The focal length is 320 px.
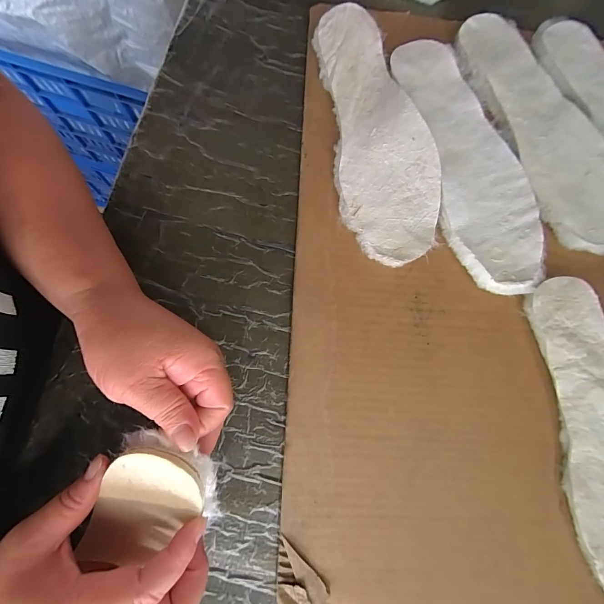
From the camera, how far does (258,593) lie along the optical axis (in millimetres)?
256

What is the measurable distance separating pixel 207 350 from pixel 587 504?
1.086 ft

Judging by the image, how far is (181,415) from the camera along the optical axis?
198 millimetres

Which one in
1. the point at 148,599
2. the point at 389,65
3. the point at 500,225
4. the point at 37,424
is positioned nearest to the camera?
the point at 148,599

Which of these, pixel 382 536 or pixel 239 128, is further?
pixel 239 128

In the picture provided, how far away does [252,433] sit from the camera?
0.28 metres

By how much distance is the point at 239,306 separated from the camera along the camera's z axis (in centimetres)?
30.1

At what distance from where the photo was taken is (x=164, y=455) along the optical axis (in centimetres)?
19.4

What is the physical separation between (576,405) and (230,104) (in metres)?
0.44

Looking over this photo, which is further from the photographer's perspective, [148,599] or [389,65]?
[389,65]

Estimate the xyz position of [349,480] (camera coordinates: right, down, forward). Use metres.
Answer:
(0.040, 0.151, 0.273)

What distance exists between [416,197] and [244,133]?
7.39 inches

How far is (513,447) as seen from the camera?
11.22 inches

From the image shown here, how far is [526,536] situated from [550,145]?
368 millimetres

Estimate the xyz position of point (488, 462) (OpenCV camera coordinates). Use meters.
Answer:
(0.164, 0.141, 0.282)

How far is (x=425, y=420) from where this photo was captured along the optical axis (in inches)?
11.27

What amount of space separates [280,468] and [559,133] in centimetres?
42.9

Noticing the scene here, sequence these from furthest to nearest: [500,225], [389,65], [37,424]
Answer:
[389,65]
[500,225]
[37,424]

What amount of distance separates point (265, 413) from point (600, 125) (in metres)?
0.45

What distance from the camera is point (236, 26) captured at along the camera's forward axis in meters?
0.36

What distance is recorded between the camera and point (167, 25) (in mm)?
490

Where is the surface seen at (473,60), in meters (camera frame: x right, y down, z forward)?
(0.186, -0.262, 0.349)

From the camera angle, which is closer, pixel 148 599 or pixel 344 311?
pixel 148 599
